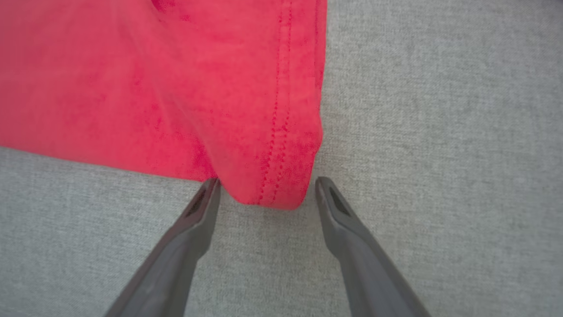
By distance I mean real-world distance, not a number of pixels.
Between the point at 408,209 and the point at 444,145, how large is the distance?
0.105 feet

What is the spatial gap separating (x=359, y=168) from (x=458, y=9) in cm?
9.7

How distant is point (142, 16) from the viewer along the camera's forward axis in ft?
0.334

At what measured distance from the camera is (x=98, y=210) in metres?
0.109

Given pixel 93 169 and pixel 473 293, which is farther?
pixel 93 169

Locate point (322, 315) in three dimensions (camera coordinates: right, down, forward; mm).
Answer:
(16, 63, 95)

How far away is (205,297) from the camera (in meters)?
0.102

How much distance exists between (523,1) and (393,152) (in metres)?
0.110

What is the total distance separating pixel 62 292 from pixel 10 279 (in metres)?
0.033

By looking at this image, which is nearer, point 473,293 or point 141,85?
point 473,293

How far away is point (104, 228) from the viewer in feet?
0.355

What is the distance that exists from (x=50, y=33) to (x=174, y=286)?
0.515ft

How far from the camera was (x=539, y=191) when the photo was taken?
0.098 m

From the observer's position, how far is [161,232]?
10.6cm

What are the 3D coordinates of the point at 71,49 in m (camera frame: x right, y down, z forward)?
(-0.112, -0.058, 0.121)

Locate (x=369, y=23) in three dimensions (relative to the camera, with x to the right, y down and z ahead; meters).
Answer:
(0.043, -0.066, 0.117)

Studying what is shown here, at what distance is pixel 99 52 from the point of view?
119 mm

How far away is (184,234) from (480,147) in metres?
0.122

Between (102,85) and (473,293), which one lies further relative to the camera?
(102,85)

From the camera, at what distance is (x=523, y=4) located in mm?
117

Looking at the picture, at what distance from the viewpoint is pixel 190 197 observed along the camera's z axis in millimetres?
107
